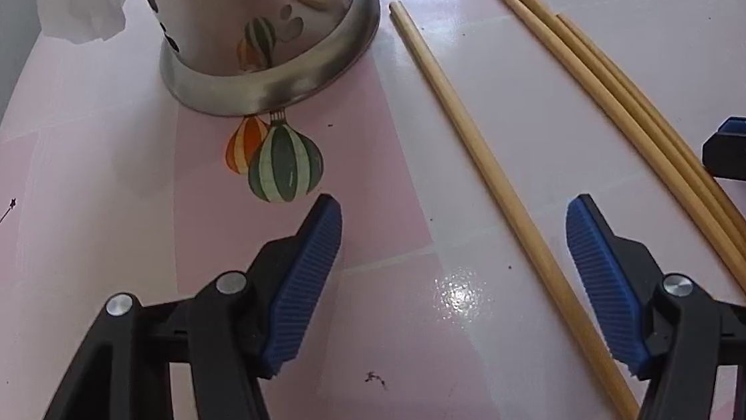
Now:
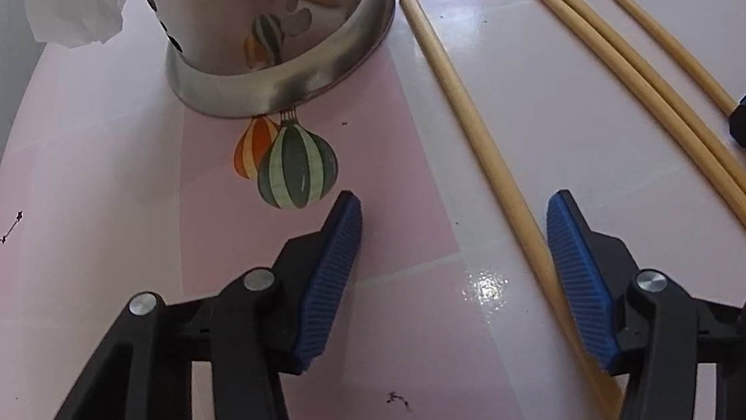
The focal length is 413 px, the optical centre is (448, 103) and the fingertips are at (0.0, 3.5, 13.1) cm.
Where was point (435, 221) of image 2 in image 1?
[412, 218]
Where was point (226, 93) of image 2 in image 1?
[218, 93]
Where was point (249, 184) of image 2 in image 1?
[240, 179]
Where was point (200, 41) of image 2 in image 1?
[196, 42]
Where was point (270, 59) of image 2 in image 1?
[261, 62]
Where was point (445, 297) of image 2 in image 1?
[421, 286]
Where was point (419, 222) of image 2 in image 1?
[397, 218]
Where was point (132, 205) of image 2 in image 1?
[129, 196]
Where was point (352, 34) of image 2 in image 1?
[339, 42]
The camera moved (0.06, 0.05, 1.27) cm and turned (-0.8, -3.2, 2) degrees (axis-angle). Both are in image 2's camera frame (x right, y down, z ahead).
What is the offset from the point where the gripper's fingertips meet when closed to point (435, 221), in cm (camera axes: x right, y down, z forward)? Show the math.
In image 1: (412, 218)
Lens distortion: small
Without the rotation = (412, 218) rotated by (0.8, 3.2, -2) degrees = (439, 212)
Disparity in y = 212 − 221 = -9 px, too small to triangulate
Depth by eye ≈ 12.6 cm
Right of the camera = (x − centre x) × depth / focal length = (435 − 448) × 12.6 / 413 = -0.4 cm
Down from the camera = (y − centre y) × depth / focal length = (221 − 103) × 12.6 / 413 = 3.6 cm
Offset = (right, down, depth) − fingertips = (-0.4, 3.6, 12.6) − (0.0, 3.5, 13.1) = (-0.4, 0.1, -0.5) cm
Between the fingers? yes
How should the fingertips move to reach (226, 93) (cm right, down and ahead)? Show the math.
In image 1: (218, 93)
Lens distortion: too large to triangulate
Depth by eye ≈ 14.8 cm
Right of the camera ≈ -8.9 cm
Down from the camera ≈ -0.4 cm
Offset = (right, down, depth) − fingertips = (-8.9, -0.4, 14.8) − (0.0, 3.5, 13.1) = (-8.9, -3.9, 1.7) cm
Between the fingers? no
